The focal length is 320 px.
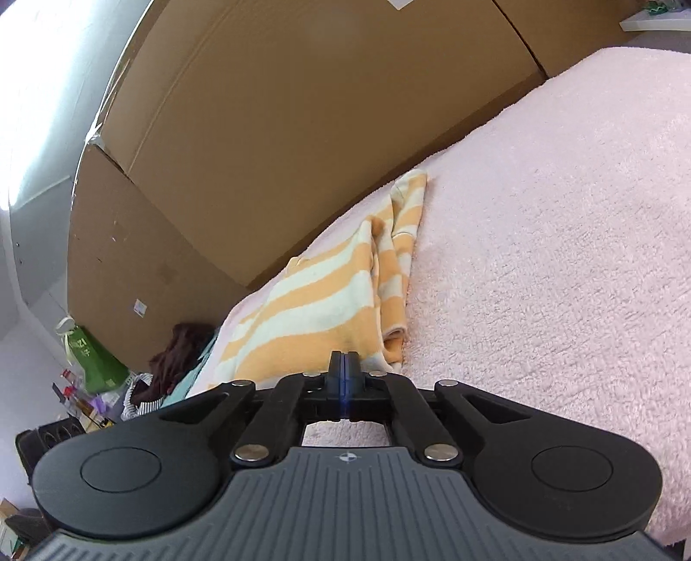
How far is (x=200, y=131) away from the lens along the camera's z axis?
412mm

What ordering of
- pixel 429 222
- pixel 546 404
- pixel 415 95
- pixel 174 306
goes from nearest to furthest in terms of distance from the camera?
pixel 546 404 < pixel 429 222 < pixel 415 95 < pixel 174 306

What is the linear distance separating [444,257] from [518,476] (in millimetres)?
149

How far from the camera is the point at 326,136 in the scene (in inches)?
15.05

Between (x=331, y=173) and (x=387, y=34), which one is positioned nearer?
(x=387, y=34)

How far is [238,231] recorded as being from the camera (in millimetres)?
515

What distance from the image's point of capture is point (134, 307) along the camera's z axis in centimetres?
73.6

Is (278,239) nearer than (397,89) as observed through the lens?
No

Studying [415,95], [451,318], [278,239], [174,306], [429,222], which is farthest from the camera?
[174,306]

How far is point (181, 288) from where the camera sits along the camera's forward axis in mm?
642

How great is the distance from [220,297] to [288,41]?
49.7 centimetres

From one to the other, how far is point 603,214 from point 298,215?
1.361ft

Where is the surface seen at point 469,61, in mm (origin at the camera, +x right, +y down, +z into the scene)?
(131, -247, 275)

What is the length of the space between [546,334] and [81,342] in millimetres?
1407

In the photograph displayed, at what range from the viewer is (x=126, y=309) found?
29.69 inches

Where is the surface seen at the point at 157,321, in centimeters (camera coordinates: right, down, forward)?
(-51.7, 9.6, 74.9)

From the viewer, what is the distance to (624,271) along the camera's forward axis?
0.08m

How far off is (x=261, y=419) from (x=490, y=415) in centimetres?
5.8

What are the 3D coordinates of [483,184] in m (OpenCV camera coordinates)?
(0.095, -0.073, 0.210)

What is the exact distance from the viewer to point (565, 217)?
12.3cm

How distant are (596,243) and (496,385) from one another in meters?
0.07

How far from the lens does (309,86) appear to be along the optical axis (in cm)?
34.6

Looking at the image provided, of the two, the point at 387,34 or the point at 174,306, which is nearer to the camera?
the point at 387,34
